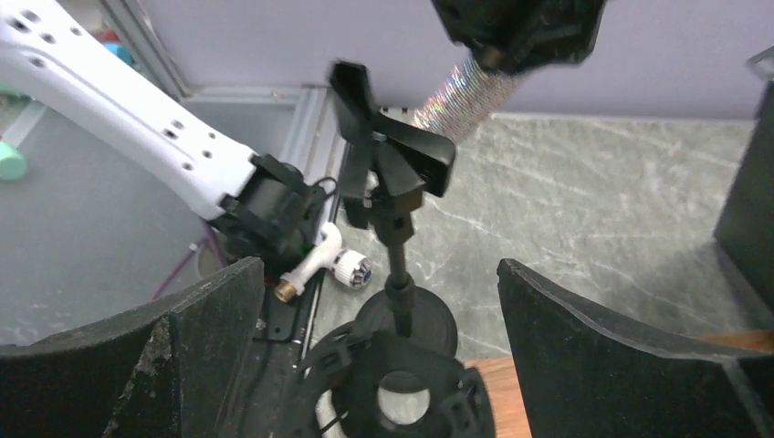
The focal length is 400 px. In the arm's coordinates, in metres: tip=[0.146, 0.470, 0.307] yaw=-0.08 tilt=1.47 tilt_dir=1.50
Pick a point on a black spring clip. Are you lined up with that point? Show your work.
Black spring clip: pixel (392, 161)
Spot straight below the gripper: (390, 344)
Error right in the picture ~ 0.005 m
Error up in the picture ~ 0.039 m
Picture right, in the arm's axes = (cos(yaw), sin(yaw)) = (cos(-0.08), sin(-0.08)) = (0.997, -0.080)
Picture up, in the arm's axes = (-sin(yaw), cos(yaw)) = (0.080, 0.997)
Move = error right * picture right + error up * picture up = 0.005 * (0.997, -0.080) + 0.039 * (0.080, 0.997) = (0.008, 0.038) m
Target = tip + move = (0.146, 0.470) + (0.008, 0.038) = (0.154, 0.508) m
Distance to move = sqrt(0.008**2 + 0.038**2) = 0.039 m
Lined up (within 0.02 m)? 0.039 >= 0.02, so no
